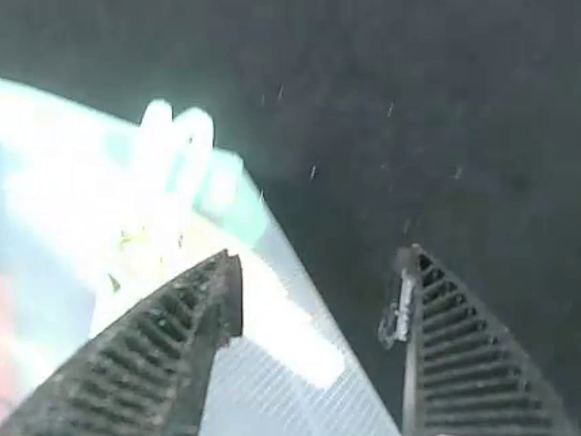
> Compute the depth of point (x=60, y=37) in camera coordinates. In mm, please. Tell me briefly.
Maybe 275 millimeters.
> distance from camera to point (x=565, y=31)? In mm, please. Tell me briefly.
Estimated at 299 millimeters.
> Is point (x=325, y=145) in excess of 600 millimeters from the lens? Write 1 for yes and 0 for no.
0
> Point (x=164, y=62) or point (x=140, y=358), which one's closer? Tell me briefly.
Going with point (x=140, y=358).
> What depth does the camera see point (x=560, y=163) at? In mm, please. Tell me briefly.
Roughly 304 millimeters.
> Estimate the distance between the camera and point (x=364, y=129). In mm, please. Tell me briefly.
About 294 millimeters from the camera.
